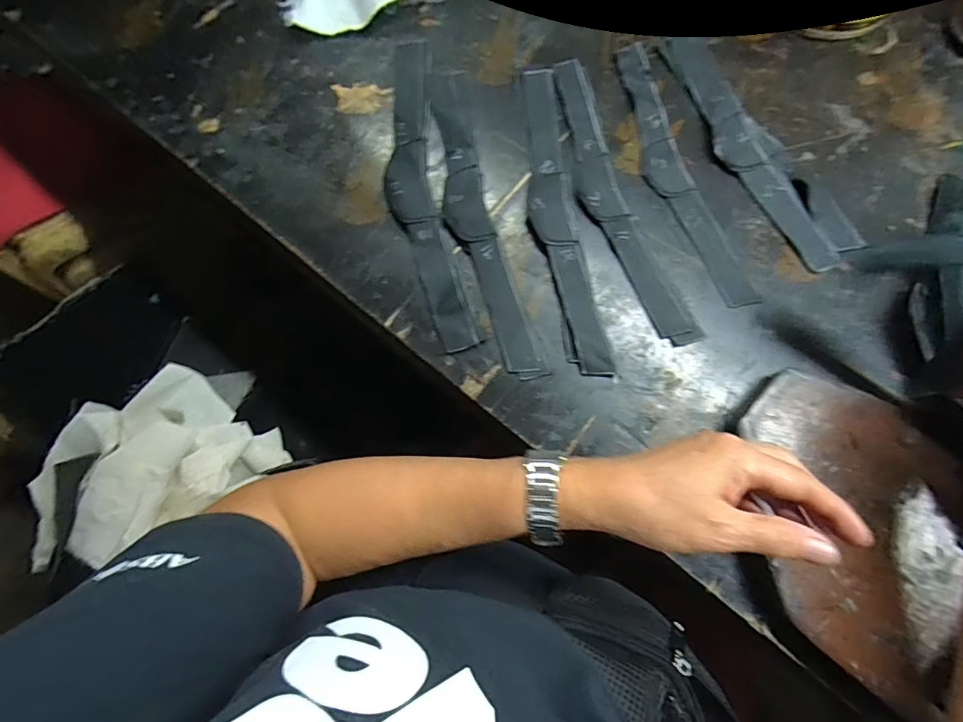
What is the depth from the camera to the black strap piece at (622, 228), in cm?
39.5
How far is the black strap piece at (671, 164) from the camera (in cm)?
40.7
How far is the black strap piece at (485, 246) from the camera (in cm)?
40.0
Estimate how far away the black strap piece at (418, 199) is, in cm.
40.9
